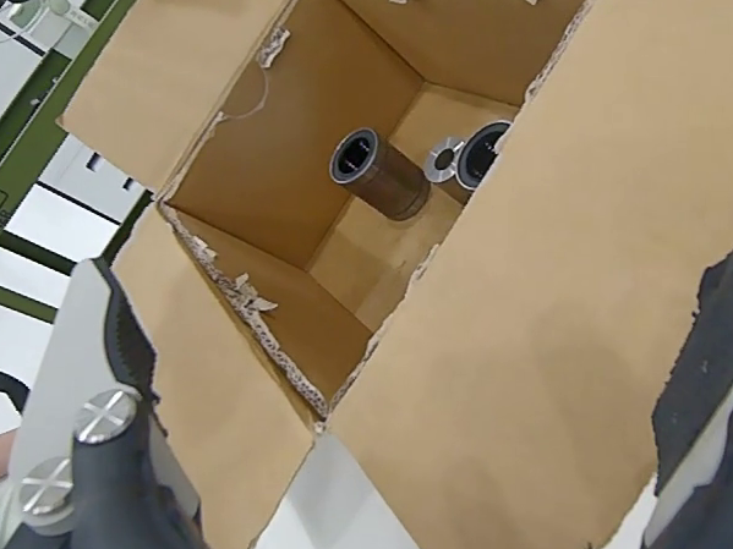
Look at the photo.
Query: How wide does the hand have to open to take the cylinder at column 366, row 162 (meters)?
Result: About 0.05m.
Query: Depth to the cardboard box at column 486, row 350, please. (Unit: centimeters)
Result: About 20cm.
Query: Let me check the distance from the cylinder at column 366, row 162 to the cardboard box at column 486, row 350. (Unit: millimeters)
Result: About 269mm.
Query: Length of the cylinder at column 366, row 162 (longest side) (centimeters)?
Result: About 8cm.
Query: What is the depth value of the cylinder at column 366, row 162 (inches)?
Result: About 18in.
